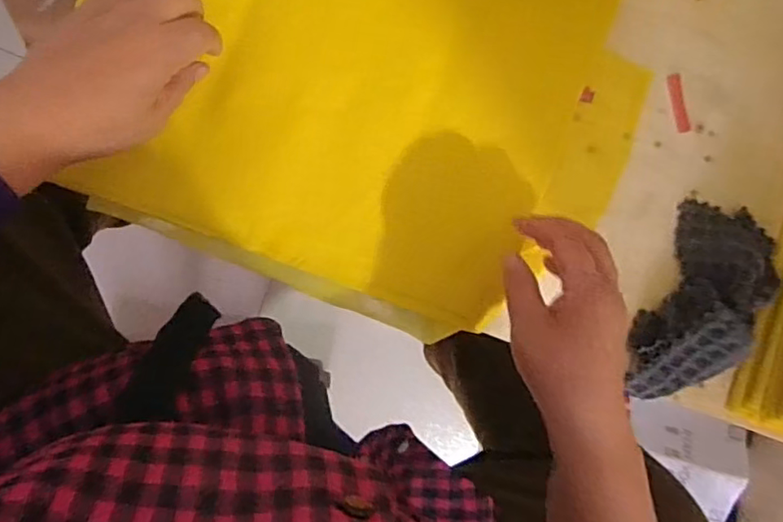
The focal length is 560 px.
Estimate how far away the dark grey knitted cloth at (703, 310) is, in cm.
43.6
